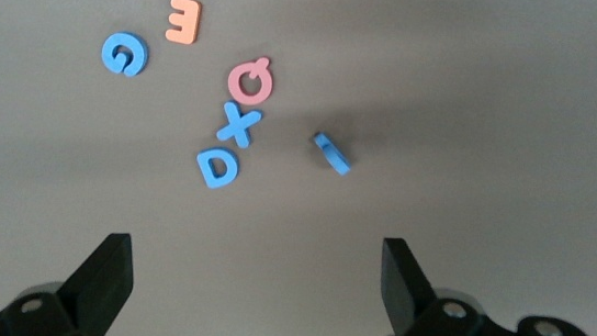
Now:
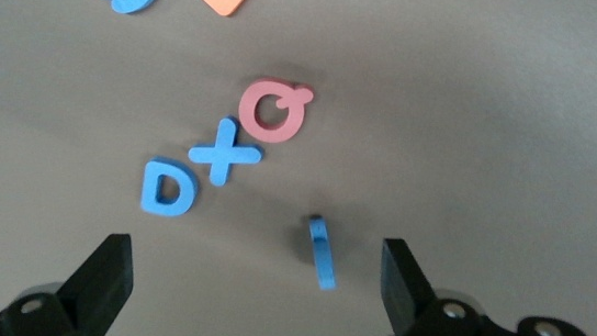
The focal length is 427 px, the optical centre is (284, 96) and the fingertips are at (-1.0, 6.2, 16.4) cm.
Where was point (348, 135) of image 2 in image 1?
[305, 72]
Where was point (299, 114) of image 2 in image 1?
[266, 75]
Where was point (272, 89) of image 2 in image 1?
[242, 69]
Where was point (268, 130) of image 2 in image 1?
[255, 95]
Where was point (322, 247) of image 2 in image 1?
[329, 149]
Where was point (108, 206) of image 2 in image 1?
[188, 198]
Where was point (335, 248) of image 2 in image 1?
[339, 146]
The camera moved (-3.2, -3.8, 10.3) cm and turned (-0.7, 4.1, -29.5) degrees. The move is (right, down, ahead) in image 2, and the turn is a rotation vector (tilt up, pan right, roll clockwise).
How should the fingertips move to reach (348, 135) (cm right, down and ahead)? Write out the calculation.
Match in image 1: (305, 72)
Lens distortion: small
With the camera's turn undone = (305, 72) rotated by (0.7, -4.1, 29.5) degrees = (286, 73)
Parallax in x = 286 − 348 = -62 px
Pixels from centre = 286 − 284 = 2 px
Depth = (focal length × move right − pixels from centre × move ahead) / parallax = (427 × (-3.2) − 2 × 10.3) / (-62) = (-1366.4 − 20.6) / (-62) = -1387 / (-62) = 22.4 cm
Right of the camera = (x − centre x) × depth / focal length = (348 − 284) × 22.4 / 427 = 3.4 cm
Down from the camera = (y − centre y) × depth / focal length = (135 − 96) × 22.4 / 427 = 2.0 cm
From the fingertips = (right, down, depth) − fingertips = (3.4, 2.0, 22.4) − (-1.0, 6.2, 16.4) = (4.4, -4.2, 6.0) cm
Between the fingers? no
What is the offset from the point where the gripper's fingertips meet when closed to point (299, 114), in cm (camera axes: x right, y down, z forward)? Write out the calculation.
Match in image 1: (266, 75)
Lens distortion: small
With the camera's turn undone = (266, 75) rotated by (0.7, -4.1, 29.5) degrees = (251, 56)
Parallax in y = 56 − 114 = -58 px
Pixels from centre = 56 − 96 = -40 px
Depth = (focal length × move down − pixels from centre × move ahead) / parallax = (427 × (-3.8) − (-40) × 10.3) / (-58) = (-1622.6 − (-412)) / (-58) = -1210.6 / (-58) = 20.9 cm
Right of the camera = (x − centre x) × depth / focal length = (299 − 284) × 20.9 / 427 = 0.7 cm
Down from the camera = (y − centre y) × depth / focal length = (114 − 96) × 20.9 / 427 = 0.9 cm
From the fingertips = (right, down, depth) − fingertips = (0.7, 0.9, 20.9) − (-1.0, 6.2, 16.4) = (1.7, -5.3, 4.5) cm
Between the fingers? no
